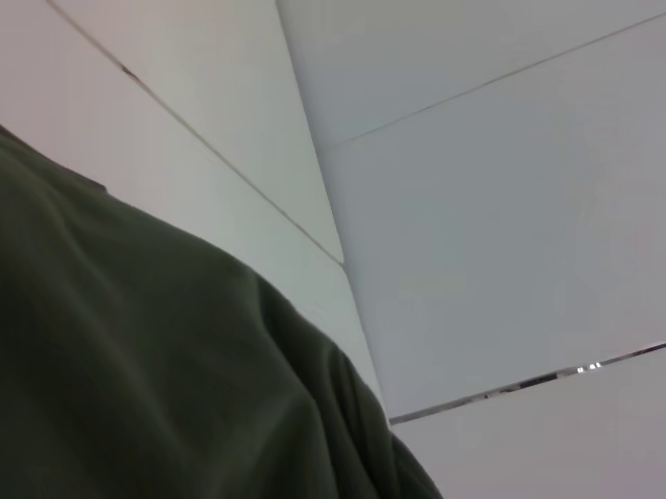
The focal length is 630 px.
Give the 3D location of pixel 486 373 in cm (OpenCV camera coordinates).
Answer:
(17.8, 13.4, 70.5)

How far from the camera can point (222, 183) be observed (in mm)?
471

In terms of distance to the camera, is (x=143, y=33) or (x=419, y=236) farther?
(x=419, y=236)

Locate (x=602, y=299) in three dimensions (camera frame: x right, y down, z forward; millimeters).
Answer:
(295, 50, 685)

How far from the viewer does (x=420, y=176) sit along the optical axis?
31.01 inches

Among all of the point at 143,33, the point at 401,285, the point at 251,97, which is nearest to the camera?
the point at 143,33

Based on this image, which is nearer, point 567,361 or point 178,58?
point 178,58

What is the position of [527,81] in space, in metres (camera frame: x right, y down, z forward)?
(0.242, -0.208, 0.771)

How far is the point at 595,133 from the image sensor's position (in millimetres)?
729

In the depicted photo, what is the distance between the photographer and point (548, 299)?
0.70 meters

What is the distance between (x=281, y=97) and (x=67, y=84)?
466mm

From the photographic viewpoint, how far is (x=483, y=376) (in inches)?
27.80

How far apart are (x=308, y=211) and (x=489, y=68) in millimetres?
302

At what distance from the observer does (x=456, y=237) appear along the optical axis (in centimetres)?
75.4

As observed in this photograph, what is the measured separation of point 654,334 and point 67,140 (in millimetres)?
602

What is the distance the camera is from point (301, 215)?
2.171ft

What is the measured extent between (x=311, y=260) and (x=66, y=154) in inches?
14.74

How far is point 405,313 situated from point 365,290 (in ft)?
0.19

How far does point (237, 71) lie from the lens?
1.997 feet

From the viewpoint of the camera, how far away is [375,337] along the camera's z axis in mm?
757

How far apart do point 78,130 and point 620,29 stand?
0.67m

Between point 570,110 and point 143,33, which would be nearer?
point 143,33

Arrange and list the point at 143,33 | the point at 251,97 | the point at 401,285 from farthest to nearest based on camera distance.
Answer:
the point at 401,285 > the point at 251,97 > the point at 143,33
